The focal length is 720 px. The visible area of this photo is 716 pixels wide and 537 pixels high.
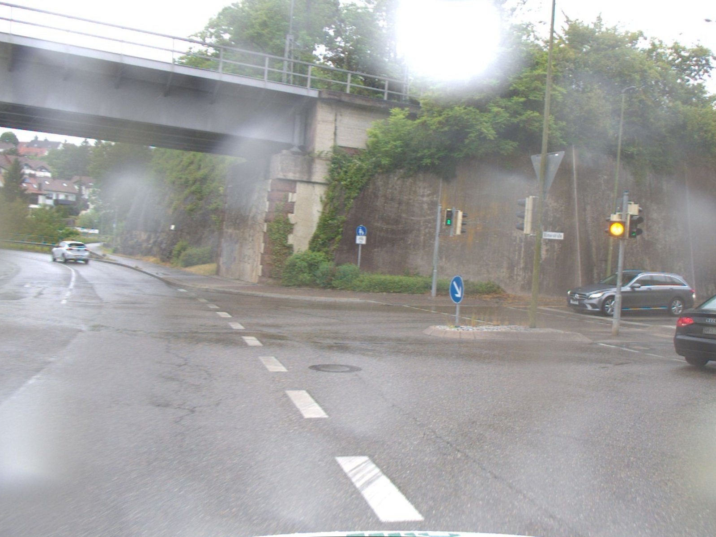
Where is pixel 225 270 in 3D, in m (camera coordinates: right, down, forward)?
(-6.86, 0.13, 37.55)

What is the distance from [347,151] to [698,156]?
50.8 feet

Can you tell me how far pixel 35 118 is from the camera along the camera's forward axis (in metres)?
30.3

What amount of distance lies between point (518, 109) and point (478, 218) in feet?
14.5

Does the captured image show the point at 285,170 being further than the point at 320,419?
Yes

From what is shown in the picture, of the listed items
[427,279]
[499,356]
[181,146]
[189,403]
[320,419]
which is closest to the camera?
[320,419]

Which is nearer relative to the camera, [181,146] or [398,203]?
[398,203]

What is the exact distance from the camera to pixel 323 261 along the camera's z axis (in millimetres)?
29938

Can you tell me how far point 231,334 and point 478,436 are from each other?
885 centimetres

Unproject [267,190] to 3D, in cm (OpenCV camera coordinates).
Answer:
(-399, -328, 3192)

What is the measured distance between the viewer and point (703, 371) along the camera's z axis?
1199 cm

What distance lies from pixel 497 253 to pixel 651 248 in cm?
663

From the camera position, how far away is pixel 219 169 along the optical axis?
50680mm

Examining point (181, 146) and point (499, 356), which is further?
point (181, 146)

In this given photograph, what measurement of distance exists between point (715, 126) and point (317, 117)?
17.1m

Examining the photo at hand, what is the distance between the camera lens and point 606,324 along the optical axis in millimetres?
20581

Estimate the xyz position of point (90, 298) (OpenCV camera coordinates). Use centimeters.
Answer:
(-906, 97, 2459)

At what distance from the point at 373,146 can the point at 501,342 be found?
16.3 metres

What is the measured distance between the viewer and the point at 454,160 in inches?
1164

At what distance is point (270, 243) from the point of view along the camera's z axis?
31101 mm

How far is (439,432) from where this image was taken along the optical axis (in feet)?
22.7

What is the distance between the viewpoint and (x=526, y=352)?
45.2 feet

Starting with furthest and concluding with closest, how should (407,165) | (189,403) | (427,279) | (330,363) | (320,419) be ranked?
(407,165) > (427,279) > (330,363) > (189,403) > (320,419)
